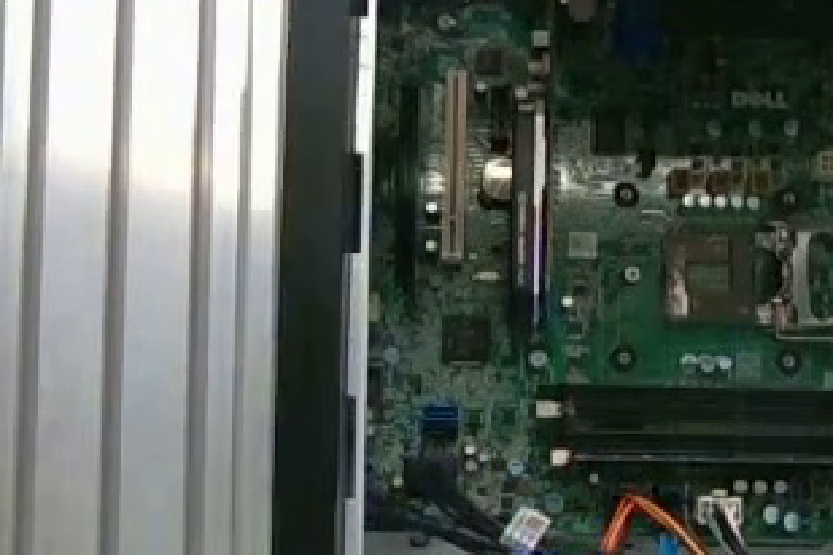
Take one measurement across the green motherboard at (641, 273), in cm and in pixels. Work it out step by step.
Actual size ≈ 20.1 cm
Endpoints: (631, 489), (652, 50)
Size in the image = sqrt((652 - 631)^2 + (489 - 50)^2) = 440 px
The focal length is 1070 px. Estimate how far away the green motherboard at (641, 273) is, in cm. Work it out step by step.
Distance from the camera = focal length * actual size / size in the image = 1070 * 20.1 / 440 = 48.9 cm
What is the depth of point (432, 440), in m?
0.475
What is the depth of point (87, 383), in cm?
49.9
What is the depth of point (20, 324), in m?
0.501
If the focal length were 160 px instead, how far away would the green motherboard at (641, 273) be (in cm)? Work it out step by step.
Distance from the camera = focal length * actual size / size in the image = 160 * 20.1 / 440 = 7.3 cm
